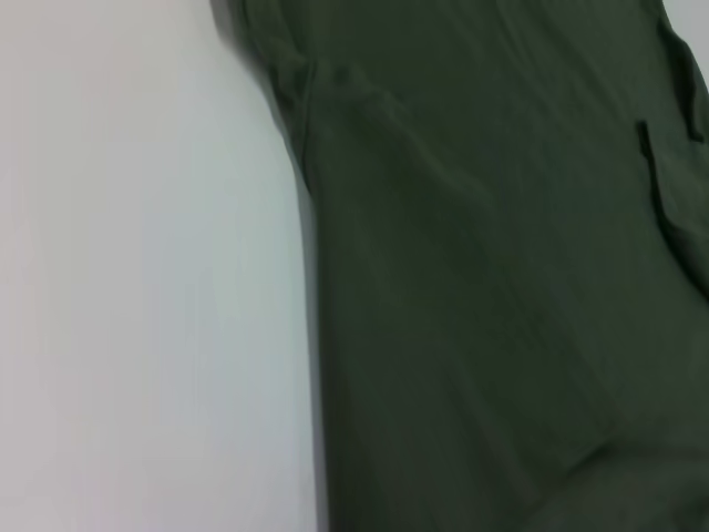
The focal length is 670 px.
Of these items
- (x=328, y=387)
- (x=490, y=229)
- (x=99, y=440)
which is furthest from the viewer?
(x=490, y=229)

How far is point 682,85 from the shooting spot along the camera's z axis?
0.588 metres

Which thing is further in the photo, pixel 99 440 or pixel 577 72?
pixel 577 72

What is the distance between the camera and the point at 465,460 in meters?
0.256

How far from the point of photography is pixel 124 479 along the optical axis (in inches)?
7.14

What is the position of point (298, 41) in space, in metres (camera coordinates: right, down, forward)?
(-0.020, -0.097, 0.287)

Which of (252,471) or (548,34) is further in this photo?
(548,34)

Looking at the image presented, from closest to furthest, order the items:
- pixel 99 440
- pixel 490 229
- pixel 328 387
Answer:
pixel 99 440
pixel 328 387
pixel 490 229

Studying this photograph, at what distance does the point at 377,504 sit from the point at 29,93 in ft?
0.559

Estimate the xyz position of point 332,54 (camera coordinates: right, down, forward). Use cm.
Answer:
(-0.6, -9.5, 29.7)

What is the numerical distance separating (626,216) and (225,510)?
1.079ft

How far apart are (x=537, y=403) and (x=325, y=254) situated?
119mm

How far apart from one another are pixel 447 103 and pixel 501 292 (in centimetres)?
10.3

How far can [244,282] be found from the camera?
230 mm

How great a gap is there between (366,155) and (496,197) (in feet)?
0.287

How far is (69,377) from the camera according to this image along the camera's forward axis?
0.182 m

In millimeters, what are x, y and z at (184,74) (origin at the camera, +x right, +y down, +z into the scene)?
(-59, -71, 247)

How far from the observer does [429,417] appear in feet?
0.834

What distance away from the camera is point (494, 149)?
0.358 meters

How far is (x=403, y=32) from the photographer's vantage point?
34.6 cm

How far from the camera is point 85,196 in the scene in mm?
205

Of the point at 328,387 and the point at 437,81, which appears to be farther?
the point at 437,81

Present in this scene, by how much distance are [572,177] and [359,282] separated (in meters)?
0.201
